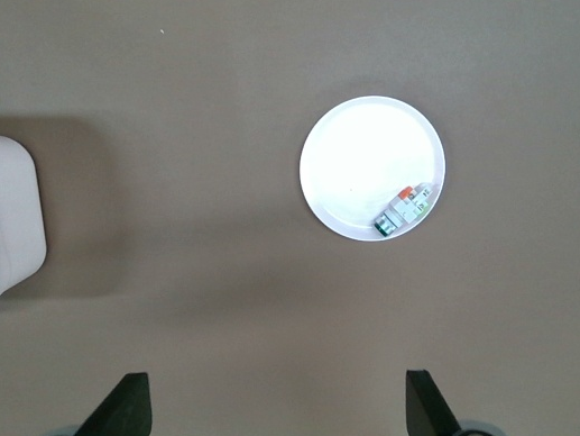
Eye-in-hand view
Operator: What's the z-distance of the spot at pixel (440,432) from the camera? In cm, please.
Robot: approximately 11.2 cm
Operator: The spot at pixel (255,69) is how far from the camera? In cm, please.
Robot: approximately 55.8 cm
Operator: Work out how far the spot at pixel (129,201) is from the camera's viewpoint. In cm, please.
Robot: approximately 60.5 cm
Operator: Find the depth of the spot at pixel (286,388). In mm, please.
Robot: approximately 637 mm
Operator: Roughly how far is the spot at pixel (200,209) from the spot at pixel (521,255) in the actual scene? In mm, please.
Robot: approximately 439 mm
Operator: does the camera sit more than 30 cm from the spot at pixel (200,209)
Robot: yes
